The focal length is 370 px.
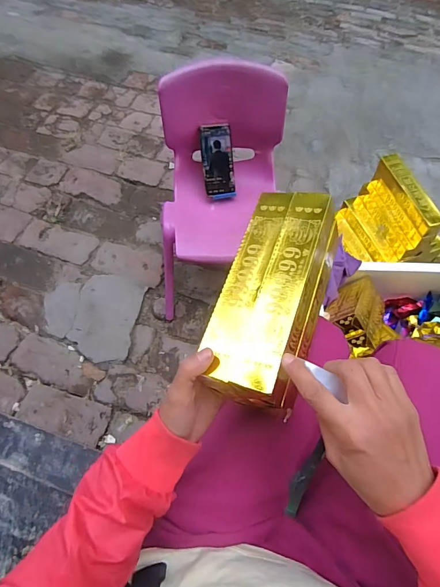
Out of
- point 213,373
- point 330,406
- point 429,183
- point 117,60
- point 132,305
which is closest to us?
point 330,406

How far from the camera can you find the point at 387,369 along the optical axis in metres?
0.319

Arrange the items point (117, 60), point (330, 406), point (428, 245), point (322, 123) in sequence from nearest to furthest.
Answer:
point (330, 406)
point (428, 245)
point (322, 123)
point (117, 60)

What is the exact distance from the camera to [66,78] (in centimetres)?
144.3

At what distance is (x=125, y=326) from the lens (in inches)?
39.31

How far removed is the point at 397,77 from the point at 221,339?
166.5 centimetres

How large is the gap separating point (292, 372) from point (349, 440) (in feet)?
0.225

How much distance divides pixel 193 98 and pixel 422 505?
0.793m

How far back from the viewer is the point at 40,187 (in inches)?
47.51

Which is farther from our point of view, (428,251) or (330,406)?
(428,251)

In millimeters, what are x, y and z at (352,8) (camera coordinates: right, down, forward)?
(733, -1579, 2055)

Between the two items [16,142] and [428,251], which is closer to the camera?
[428,251]

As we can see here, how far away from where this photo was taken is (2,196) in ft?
3.946

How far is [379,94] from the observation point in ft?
4.731

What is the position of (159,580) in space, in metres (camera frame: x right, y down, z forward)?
(-0.061, 0.290, 0.375)

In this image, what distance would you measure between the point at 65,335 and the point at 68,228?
0.359 m

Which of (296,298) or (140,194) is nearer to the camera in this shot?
(296,298)

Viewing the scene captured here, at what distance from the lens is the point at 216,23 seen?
1.812 meters

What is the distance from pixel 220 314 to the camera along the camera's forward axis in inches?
15.05

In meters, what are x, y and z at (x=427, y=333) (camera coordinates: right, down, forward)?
(0.472, 0.091, 0.845)

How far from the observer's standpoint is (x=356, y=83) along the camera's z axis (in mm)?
1490

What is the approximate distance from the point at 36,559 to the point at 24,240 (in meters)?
0.982

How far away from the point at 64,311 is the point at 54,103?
34.08 inches
